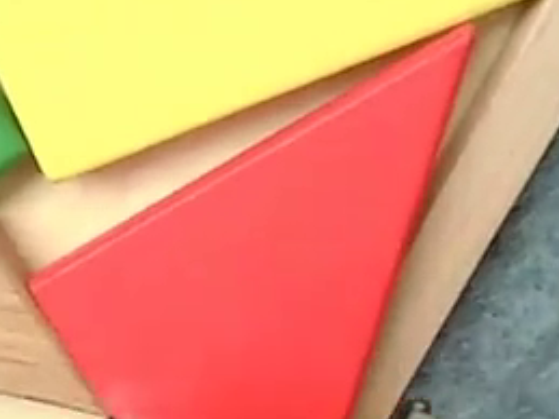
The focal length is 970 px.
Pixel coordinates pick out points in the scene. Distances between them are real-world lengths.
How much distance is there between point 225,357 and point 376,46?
0.05 metres

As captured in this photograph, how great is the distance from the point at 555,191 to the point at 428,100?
0.03 m

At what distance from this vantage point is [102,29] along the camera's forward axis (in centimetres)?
12.7

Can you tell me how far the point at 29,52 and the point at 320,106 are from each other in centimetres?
3.9

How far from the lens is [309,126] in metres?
0.13

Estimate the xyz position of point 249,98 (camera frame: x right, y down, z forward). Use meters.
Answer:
(-0.004, -0.015, 0.131)

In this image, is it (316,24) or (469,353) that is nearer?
(316,24)

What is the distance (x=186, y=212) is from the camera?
133 mm

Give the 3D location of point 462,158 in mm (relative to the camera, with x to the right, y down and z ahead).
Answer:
(24, -7, 136)

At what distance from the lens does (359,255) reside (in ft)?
0.45

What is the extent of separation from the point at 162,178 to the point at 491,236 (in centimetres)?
4.6

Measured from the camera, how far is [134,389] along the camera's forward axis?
14.1 centimetres

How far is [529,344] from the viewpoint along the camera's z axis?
0.506ft

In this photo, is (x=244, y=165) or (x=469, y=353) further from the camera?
(x=469, y=353)

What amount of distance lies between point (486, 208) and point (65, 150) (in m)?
0.06

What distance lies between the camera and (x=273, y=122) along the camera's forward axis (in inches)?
5.47

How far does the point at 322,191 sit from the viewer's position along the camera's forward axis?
133 mm

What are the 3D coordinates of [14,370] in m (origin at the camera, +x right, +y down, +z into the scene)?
(-0.039, 0.024, 0.139)

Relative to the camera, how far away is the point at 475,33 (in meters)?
0.13
